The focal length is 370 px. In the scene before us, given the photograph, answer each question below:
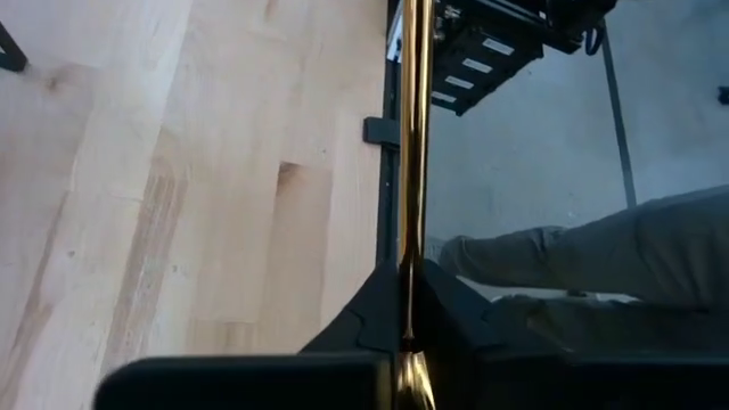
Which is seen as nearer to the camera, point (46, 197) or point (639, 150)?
point (46, 197)

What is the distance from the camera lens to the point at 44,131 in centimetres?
25.5

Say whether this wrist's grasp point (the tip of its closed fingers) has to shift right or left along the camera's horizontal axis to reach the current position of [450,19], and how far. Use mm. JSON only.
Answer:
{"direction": "right", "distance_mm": 99}

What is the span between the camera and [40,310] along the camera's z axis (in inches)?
9.00

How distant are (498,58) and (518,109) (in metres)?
1.355

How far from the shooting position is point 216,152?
296mm

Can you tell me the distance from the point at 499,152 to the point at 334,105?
1409 millimetres

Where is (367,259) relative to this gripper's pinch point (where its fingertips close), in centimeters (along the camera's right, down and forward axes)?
(-1.0, 2.5, 21.0)

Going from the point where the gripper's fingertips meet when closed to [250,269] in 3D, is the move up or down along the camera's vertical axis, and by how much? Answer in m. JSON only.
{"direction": "down", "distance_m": 0.027}

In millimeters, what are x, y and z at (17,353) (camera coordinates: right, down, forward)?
(-210, 87, 219)

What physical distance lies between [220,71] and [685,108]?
9.750 ft

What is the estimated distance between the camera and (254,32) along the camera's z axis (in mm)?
340

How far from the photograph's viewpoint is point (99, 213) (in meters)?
0.254

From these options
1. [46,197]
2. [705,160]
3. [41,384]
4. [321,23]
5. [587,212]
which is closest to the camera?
[41,384]

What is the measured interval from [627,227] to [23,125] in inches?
33.43

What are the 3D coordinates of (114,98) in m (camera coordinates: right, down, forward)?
(-0.193, -0.084, 0.278)

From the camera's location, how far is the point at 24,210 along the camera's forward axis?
239mm

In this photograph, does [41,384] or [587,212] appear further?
[587,212]

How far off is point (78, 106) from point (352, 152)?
21.4cm

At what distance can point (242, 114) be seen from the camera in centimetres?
31.3

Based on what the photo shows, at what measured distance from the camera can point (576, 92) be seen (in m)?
1.949

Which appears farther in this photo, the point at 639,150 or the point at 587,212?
the point at 639,150

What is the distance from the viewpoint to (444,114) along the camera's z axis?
1551 mm

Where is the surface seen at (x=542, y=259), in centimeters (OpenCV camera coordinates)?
(41.5, 11.9, 87.0)

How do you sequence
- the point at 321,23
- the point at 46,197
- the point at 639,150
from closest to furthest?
the point at 46,197, the point at 321,23, the point at 639,150

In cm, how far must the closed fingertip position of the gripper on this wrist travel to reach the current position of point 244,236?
20.6

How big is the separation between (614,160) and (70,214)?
88.65 inches
